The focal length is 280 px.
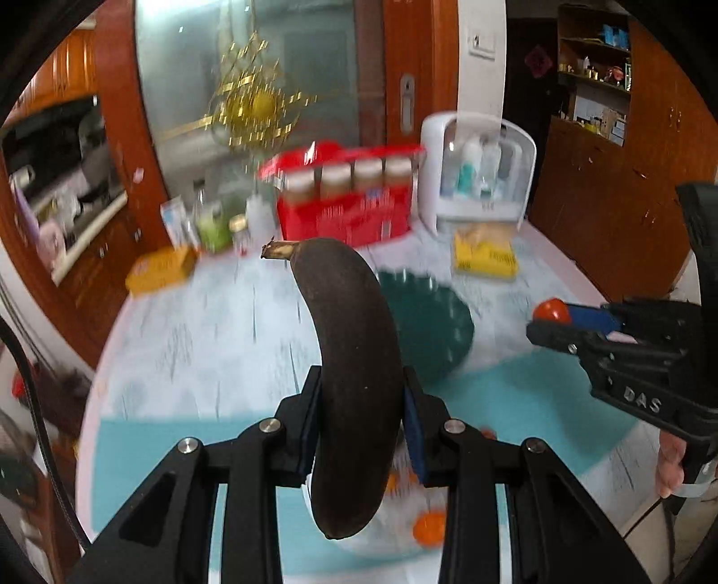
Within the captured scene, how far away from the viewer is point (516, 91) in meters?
1.289

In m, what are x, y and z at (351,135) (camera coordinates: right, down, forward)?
(-0.015, -0.439, 0.625)

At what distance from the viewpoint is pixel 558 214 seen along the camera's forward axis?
168.6 centimetres

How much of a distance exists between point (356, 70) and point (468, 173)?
1.237ft

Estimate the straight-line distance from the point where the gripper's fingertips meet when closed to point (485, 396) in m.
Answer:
0.301

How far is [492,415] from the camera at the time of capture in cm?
32.8

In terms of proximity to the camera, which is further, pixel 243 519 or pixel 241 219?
pixel 241 219

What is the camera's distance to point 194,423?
0.328 m

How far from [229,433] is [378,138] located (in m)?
0.716

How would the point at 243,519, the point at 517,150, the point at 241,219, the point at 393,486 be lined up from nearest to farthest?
1. the point at 243,519
2. the point at 393,486
3. the point at 517,150
4. the point at 241,219

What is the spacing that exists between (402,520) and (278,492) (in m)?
0.151

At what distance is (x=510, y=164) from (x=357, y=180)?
1.182 feet

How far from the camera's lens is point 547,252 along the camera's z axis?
590mm

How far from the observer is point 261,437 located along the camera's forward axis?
2.76 inches

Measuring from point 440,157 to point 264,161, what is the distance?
1.399 ft

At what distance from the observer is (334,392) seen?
0.100 metres

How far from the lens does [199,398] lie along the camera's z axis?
1.174 ft

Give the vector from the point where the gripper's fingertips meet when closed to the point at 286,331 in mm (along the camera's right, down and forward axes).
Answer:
(-117, 10, 319)

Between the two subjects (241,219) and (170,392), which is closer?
(170,392)

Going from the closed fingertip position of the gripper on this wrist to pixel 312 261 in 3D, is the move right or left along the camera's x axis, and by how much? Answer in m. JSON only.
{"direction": "left", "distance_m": 0.020}

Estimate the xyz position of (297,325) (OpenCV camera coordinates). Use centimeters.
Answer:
(-10.1, 3.5, 45.9)

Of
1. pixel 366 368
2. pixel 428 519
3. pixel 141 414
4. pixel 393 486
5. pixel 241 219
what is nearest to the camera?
pixel 366 368

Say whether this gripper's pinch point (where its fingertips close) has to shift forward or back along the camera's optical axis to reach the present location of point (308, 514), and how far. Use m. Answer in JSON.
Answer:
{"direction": "forward", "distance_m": 0.121}

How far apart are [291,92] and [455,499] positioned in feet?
2.362

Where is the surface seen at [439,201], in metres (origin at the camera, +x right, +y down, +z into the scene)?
(0.173, -0.217, 0.536)

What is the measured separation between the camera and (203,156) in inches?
21.46

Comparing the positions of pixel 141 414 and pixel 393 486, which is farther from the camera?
pixel 141 414
